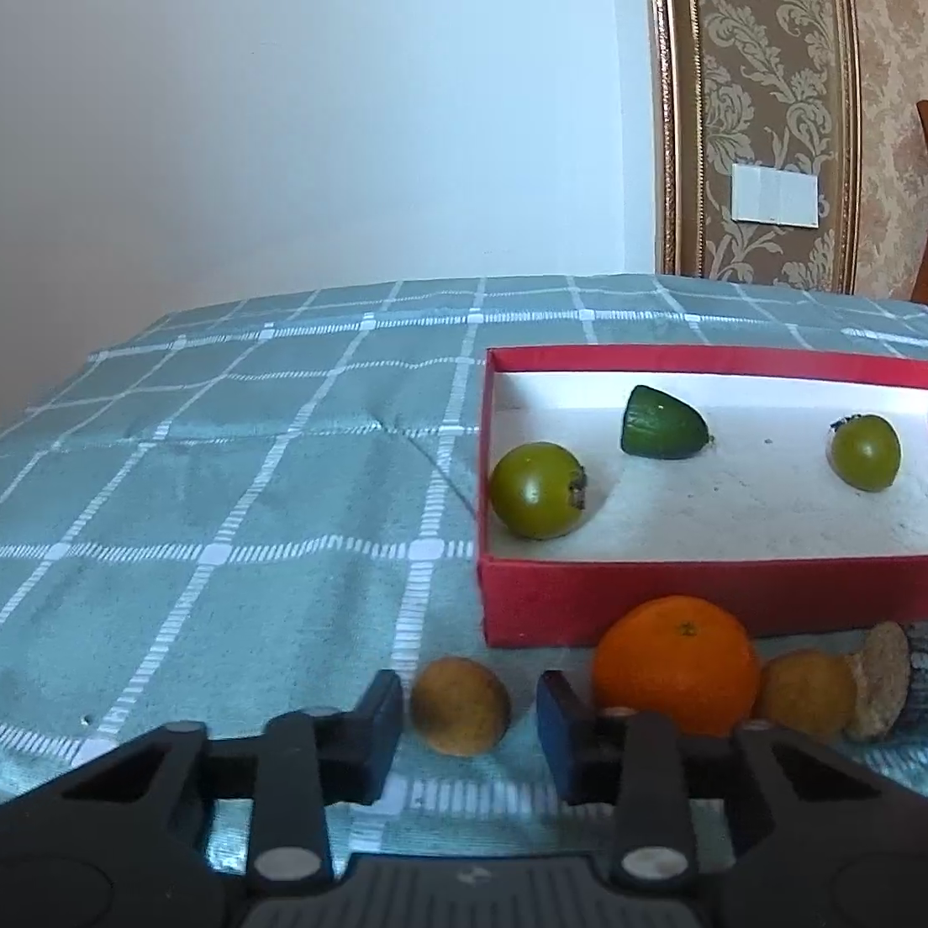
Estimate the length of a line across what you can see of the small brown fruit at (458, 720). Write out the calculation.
Actual size ≈ 2.5 cm
Opposite edges: (455, 757), (465, 657)
Size in the image = √((465 - 455)² + (757 - 657)²) = 100 px
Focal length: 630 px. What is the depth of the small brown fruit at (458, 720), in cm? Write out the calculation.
Distance = focal length · actual size / size in the image = 630 · 2.5 / 100 = 15.8 cm
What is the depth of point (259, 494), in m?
0.279
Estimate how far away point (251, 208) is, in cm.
73.6
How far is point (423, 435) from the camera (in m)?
0.319
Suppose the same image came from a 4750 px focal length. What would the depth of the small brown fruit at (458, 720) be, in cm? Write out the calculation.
Distance = focal length · actual size / size in the image = 4750 · 2.5 / 100 = 118.8 cm
